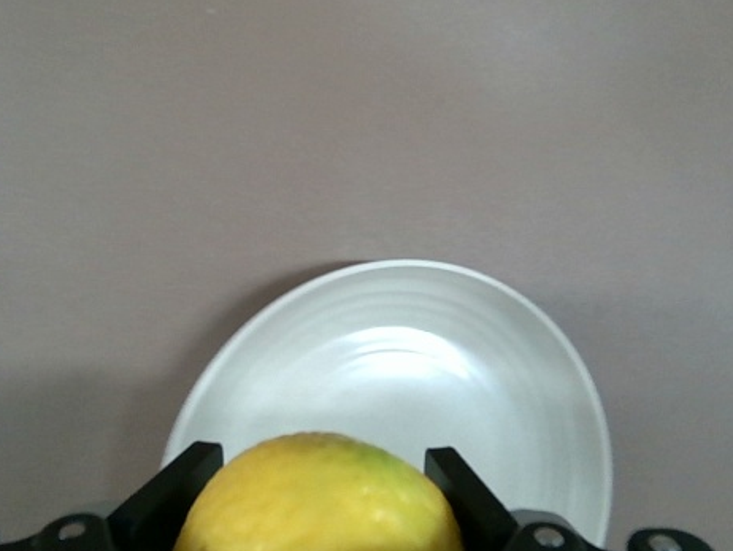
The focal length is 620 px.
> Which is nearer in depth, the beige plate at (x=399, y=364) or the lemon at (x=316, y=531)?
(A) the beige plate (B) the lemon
B
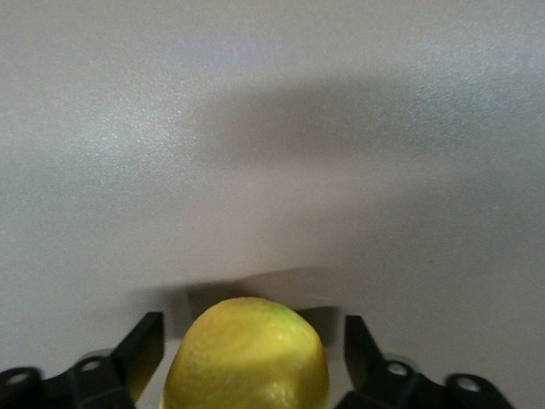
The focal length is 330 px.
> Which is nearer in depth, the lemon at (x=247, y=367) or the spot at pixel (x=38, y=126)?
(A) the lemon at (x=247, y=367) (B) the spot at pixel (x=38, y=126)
A
